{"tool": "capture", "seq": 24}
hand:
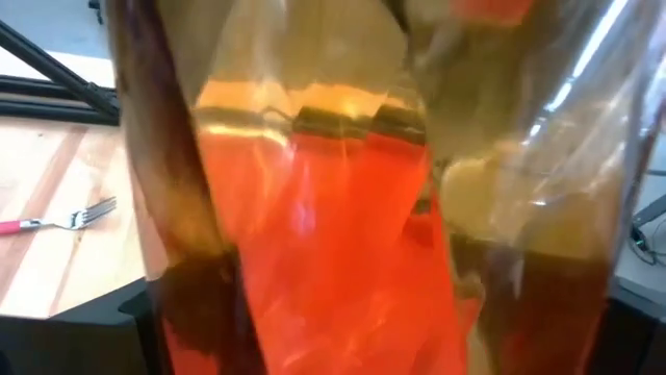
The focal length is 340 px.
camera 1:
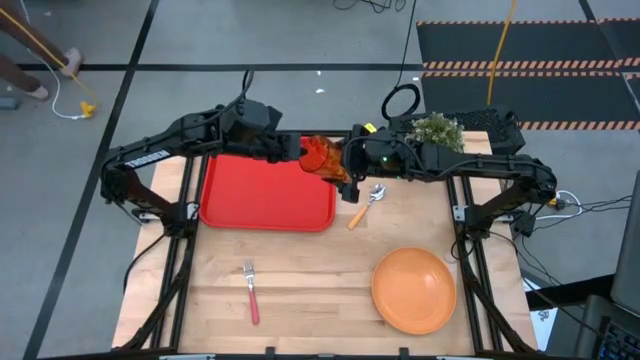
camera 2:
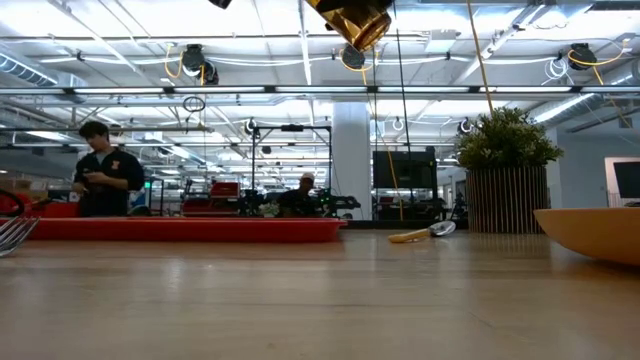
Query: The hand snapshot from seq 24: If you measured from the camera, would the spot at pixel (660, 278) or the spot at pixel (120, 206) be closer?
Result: The spot at pixel (120, 206)
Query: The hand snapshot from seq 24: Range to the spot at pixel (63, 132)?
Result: Around 49.8 cm
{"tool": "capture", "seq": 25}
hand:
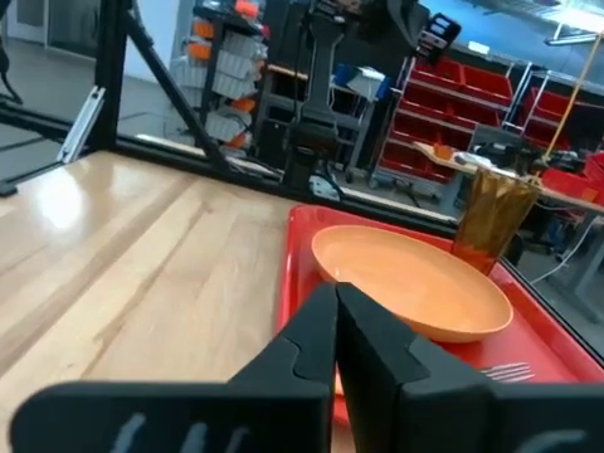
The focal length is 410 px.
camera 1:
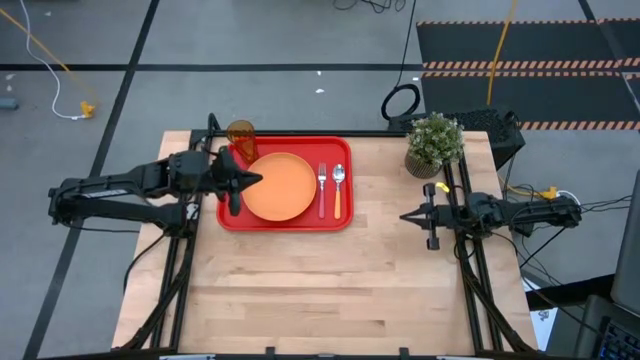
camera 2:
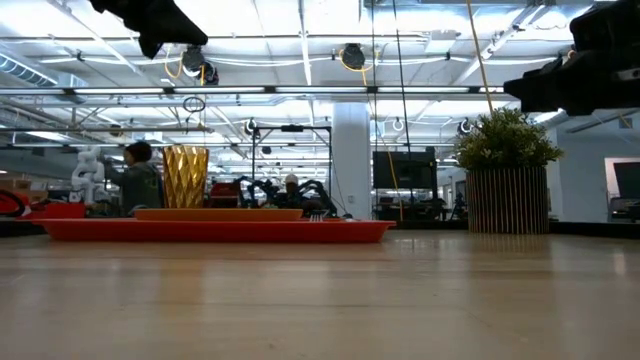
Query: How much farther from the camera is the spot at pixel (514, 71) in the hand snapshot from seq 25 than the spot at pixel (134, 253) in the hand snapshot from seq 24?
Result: 339.2 cm
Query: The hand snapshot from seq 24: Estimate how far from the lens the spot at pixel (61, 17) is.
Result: Around 199.0 cm
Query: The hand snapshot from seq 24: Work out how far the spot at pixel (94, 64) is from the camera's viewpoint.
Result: Around 61.3 cm
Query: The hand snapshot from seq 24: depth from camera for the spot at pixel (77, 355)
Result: Around 4.7 cm
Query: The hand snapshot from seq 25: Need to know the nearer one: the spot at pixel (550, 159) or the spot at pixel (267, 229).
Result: The spot at pixel (267, 229)
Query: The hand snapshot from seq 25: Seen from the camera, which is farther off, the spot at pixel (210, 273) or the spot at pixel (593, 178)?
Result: The spot at pixel (593, 178)
